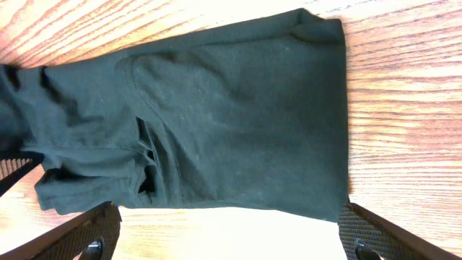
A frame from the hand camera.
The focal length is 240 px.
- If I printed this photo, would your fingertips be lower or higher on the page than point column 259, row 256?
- The fingertips are higher in the photo.
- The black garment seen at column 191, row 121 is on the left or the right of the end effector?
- From what I can see, left.
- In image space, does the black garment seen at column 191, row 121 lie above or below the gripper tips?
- The black garment seen at column 191, row 121 appears above the gripper tips in the photo.
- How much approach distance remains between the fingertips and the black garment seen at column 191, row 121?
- It's 5.3 in.
